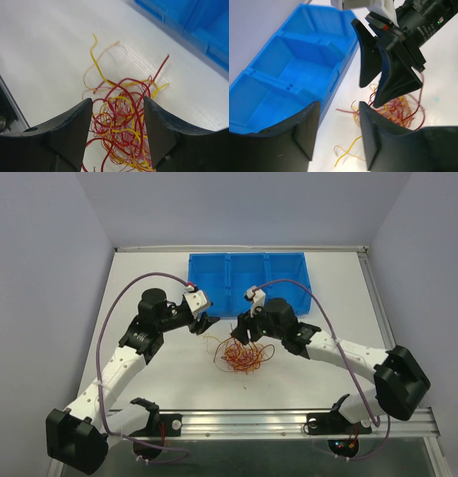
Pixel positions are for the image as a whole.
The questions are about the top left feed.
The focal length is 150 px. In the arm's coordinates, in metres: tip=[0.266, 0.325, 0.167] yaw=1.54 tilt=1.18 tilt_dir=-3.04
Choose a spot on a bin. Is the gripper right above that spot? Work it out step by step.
Bin: at (198, 15)
Where the gripper would land: (141, 111)
Error right in the image ≈ 0.096 m
Error up in the image ≈ 0.115 m
Image right, in the arm's axes = (cos(yaw), sin(yaw)) = (cos(1.54), sin(1.54)) = (0.031, 1.000)
Image up, in the arm's axes = (-sin(yaw), cos(yaw)) = (-1.000, 0.031)
Move = error right × image right + error up × image up = 0.096 × (0.031, 1.000) + 0.115 × (-1.000, 0.031) = (-0.112, 0.100) m
Target = tip + move = (0.266, 0.325) + (-0.112, 0.100) = (0.154, 0.425) m
Distance to move = √((-0.112)² + 0.100²) = 0.150 m
Lined up (within 0.02 m)? 0.150 ≥ 0.02, so no
